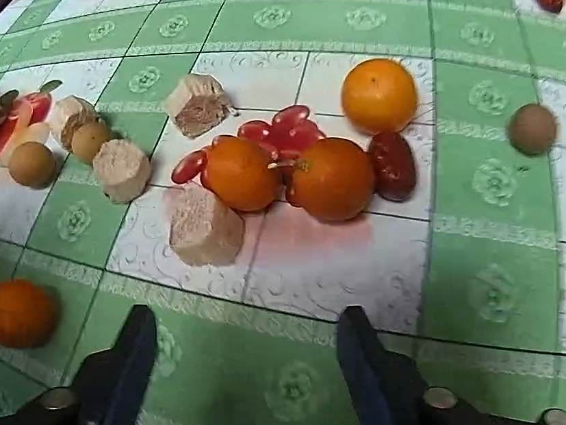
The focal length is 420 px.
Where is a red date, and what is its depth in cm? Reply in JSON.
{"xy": [393, 155], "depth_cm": 15.6}
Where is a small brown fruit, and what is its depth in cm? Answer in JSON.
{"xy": [533, 129], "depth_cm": 14.5}
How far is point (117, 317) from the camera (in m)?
0.173
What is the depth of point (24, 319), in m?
0.162
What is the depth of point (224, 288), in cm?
16.8
